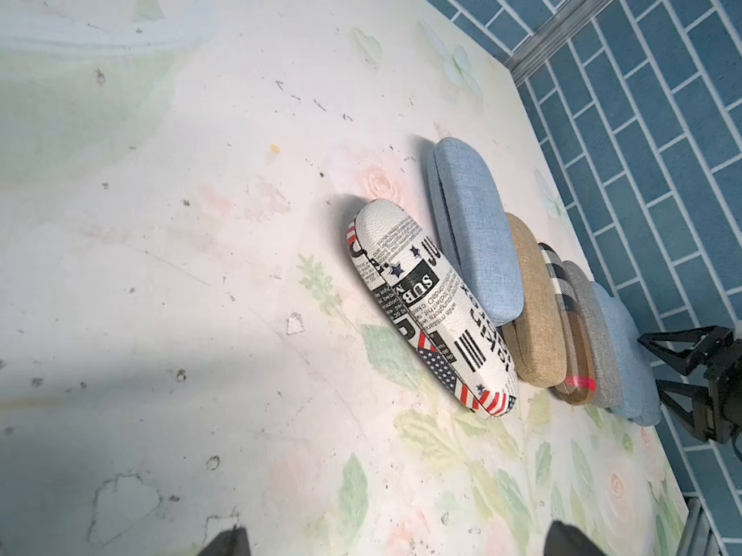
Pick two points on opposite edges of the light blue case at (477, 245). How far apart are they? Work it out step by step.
Actual size ≈ 15.3 cm
Edge pixels: (449, 137), (498, 325)
Size in the image = √((498 − 449)² + (325 − 137)²) = 194 px
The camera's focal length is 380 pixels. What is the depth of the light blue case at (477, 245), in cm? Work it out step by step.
Depth = focal length × actual size / size in the image = 380 × 15.3 / 194 = 30.0 cm
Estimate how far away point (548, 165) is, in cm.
68.6
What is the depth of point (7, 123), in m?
0.142
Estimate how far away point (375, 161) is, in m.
0.296
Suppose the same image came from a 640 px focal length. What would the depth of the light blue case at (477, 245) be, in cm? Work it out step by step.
Depth = focal length × actual size / size in the image = 640 × 15.3 / 194 = 50.5 cm
